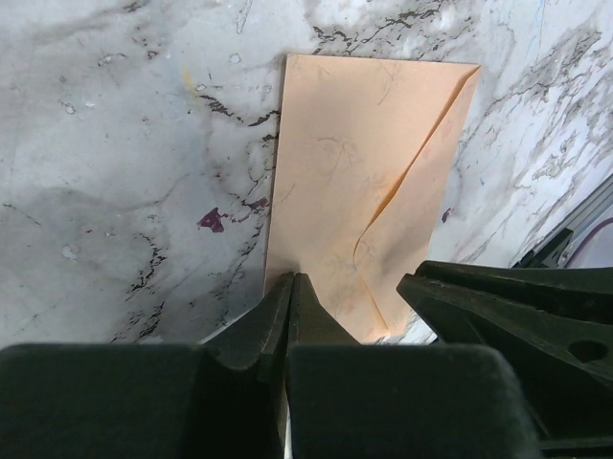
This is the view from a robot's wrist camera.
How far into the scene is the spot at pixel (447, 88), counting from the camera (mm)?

The spot at pixel (447, 88) sits about 161 millimeters away.

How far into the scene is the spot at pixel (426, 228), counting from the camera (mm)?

The spot at pixel (426, 228) sits about 205 millimeters away.

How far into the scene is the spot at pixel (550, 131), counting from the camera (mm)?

The spot at pixel (550, 131) sits about 272 millimeters away.

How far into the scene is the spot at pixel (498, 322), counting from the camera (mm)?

The spot at pixel (498, 322) sits about 136 millimeters away.

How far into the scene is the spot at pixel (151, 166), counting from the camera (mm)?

The spot at pixel (151, 166) sits about 96 millimeters away.

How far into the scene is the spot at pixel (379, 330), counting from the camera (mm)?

The spot at pixel (379, 330) sits about 228 millimeters away.

